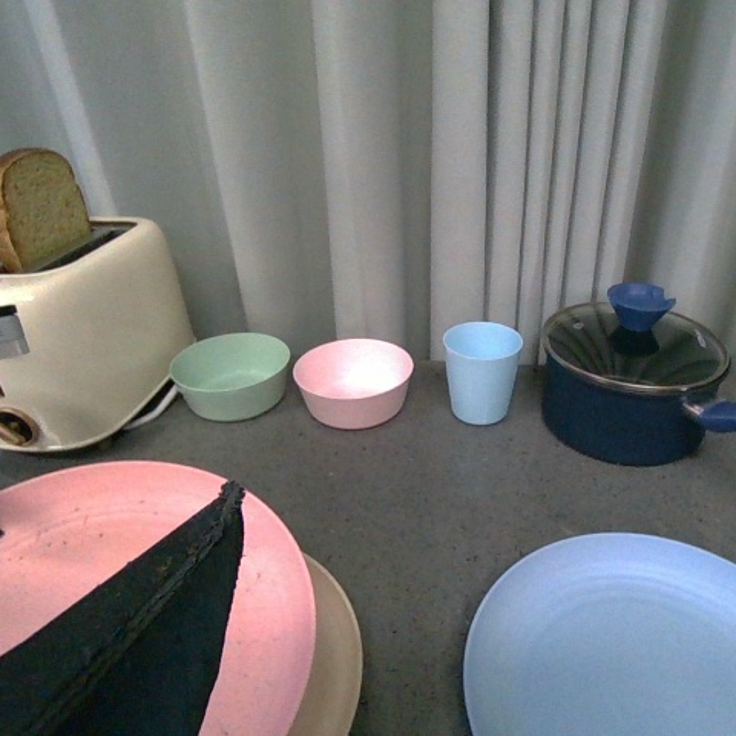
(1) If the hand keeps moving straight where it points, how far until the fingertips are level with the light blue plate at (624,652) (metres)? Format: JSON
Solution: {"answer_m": 0.164}
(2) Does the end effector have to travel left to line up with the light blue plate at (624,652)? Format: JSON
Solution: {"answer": false}
